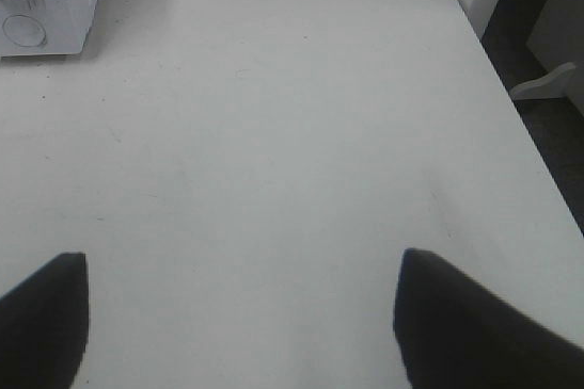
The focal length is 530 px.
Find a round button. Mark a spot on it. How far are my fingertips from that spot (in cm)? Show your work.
Where the fingertips would meet: at (242, 288), depth ≈ 12.0 cm
Round button: at (22, 30), depth ≈ 49.3 cm
Ahead = object depth - fingertip depth = 49.3 - 12.0 = 37.3 cm
Right of the fingertips ≈ -20.1 cm
Down from the fingertips ≈ -14.1 cm
Total distance = sqrt(ahead^2 + right^2 + down^2) = sqrt(37.3^2 + (-20.1)^2 + (-14.1)^2) = 44.7 cm
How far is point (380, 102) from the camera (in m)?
0.495
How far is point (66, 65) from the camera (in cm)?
53.3
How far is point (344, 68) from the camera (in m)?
0.527
